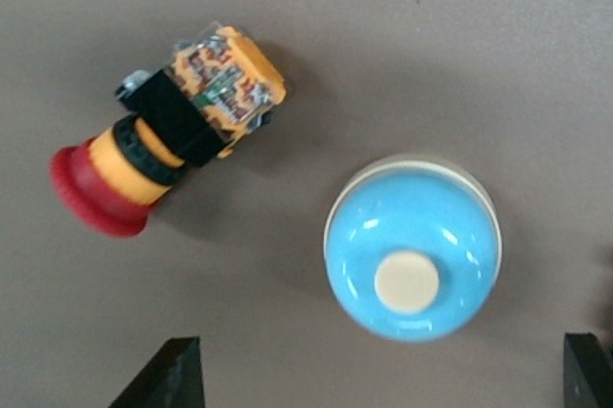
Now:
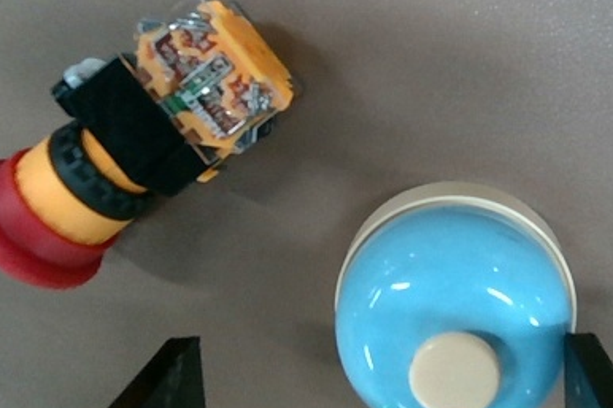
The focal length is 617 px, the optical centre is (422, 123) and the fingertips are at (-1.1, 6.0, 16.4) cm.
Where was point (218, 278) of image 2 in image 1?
[234, 233]
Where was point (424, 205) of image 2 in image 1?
[388, 169]
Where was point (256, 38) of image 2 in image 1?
[258, 53]
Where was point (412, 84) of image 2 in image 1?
[374, 83]
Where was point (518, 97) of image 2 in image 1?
[451, 91]
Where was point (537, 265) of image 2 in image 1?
[467, 209]
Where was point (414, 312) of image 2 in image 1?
[380, 241]
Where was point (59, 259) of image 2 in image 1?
[121, 214]
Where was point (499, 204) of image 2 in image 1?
[442, 167]
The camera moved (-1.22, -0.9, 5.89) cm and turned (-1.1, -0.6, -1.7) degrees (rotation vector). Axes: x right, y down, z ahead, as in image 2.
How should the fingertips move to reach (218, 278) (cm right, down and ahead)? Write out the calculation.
In image 1: (234, 233)
Lens distortion: small
With the camera's turn undone = (234, 233) rotated by (1.1, 0.6, 1.7) degrees = (239, 215)
Disparity in y = 215 - 278 = -63 px
Pixels from centre = 215 - 123 = 92 px
Depth = (focal length * move down - pixels from centre * move ahead) / disparity = (617 * (-0.9) - 92 * 5.89) / (-63) = (-555.3 - 541.88) / (-63) = -1097.18 / (-63) = 17.4 cm
Right of the camera = (x - centre x) * depth / focal length = (218 - 422) * 17.4 / 617 = -5.8 cm
Down from the camera = (y - centre y) * depth / focal length = (278 - 123) * 17.4 / 617 = 4.4 cm
Offset = (right, down, depth) - fingertips = (-5.8, 4.4, 17.4) - (-1.1, 6.0, 16.4) = (-4.7, -1.6, 1.0) cm
Is that point where the fingertips would close? maybe
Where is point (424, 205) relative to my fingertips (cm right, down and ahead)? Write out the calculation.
In image 1: (388, 169)
Lens distortion: small
With the camera's turn undone = (388, 169) rotated by (1.1, 0.6, 1.7) degrees = (393, 156)
Disparity in y = 156 - 205 = -49 px
Pixels from centre = 156 - 123 = 33 px
Depth = (focal length * move down - pixels from centre * move ahead) / disparity = (617 * (-0.9) - 33 * 5.89) / (-49) = (-555.3 - 194.37) / (-49) = -749.67 / (-49) = 15.3 cm
Right of the camera = (x - centre x) * depth / focal length = (424 - 422) * 15.3 / 617 = 0.0 cm
Down from the camera = (y - centre y) * depth / focal length = (205 - 123) * 15.3 / 617 = 2.0 cm
Offset = (right, down, depth) - fingertips = (0.0, 2.0, 15.3) - (-1.1, 6.0, 16.4) = (1.1, -4.0, -1.1) cm
Is that point where the fingertips would close? no
